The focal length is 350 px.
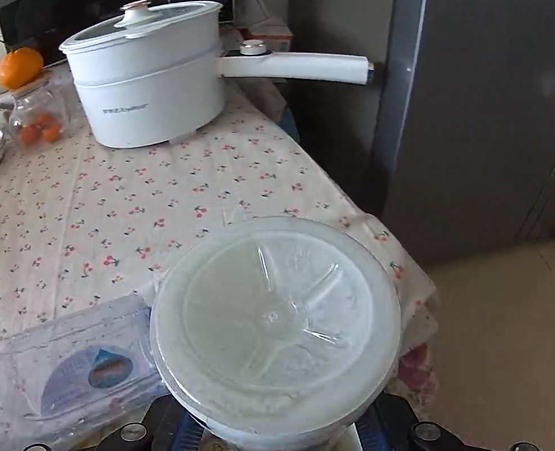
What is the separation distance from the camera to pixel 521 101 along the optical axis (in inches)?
16.64

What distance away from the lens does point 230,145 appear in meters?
0.456

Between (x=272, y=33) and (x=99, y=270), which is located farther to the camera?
(x=272, y=33)

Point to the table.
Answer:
(99,214)

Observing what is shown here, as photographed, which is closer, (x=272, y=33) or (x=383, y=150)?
(x=383, y=150)

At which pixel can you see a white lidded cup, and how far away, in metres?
[276, 327], 0.079 metres

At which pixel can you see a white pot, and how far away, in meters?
(147, 84), 0.388 meters

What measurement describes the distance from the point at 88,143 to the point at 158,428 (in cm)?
53.9

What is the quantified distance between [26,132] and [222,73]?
382mm

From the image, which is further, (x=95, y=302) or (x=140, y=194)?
(x=140, y=194)

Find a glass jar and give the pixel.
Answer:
(39, 118)

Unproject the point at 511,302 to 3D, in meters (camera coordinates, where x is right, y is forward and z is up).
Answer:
(0.516, 0.625, -0.151)

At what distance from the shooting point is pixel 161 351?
0.237 ft

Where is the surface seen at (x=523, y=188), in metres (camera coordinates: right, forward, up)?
(0.489, 0.570, 0.094)

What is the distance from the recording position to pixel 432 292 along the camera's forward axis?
1.026 ft

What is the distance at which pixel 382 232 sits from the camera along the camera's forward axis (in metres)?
0.330

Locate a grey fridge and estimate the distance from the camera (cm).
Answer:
[494,67], 37.7 cm

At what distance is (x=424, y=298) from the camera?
303mm

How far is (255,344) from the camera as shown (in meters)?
0.076

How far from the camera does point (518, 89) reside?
407 mm

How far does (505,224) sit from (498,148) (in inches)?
9.34

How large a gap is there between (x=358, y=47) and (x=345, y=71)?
0.367 ft
